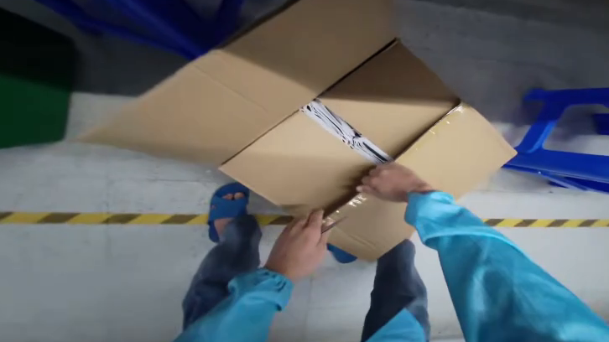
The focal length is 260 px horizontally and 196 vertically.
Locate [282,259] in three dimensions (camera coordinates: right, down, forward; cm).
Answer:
(-2.5, 15.4, 37.6)

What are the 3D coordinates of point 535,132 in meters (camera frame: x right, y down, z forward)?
(0.693, -0.150, 0.663)

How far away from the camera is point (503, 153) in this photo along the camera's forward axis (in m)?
0.529

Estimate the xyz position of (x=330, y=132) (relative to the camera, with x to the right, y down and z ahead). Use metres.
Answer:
(0.059, -0.115, 0.569)

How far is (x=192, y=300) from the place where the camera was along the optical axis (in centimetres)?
50.6

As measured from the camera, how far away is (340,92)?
0.530 m

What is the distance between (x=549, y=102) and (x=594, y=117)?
29.6cm

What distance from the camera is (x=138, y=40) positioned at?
567mm

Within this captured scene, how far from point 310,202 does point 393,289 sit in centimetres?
30.8

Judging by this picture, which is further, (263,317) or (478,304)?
(263,317)

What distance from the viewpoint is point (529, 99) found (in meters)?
0.695

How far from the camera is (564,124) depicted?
30.85 inches

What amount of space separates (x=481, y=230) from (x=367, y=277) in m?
0.785

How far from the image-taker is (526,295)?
8.14 inches

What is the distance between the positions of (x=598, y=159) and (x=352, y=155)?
2.052ft

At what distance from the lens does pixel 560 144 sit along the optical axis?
77.4cm

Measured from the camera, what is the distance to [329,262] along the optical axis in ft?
2.979

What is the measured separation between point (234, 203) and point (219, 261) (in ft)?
1.005

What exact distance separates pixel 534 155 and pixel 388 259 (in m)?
0.573
